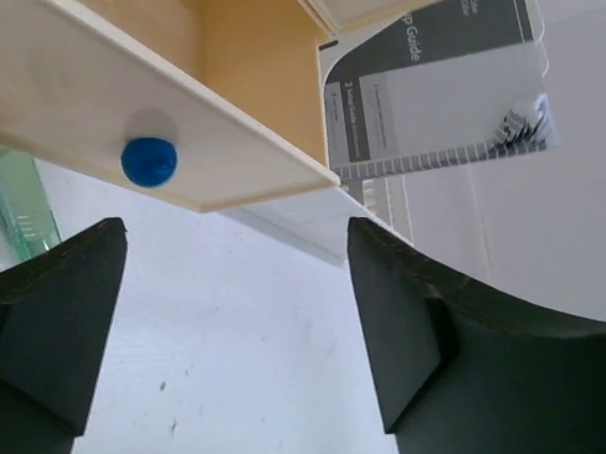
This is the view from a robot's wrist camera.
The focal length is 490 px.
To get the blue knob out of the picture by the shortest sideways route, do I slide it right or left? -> Left.
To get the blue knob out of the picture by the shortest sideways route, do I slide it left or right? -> Left.
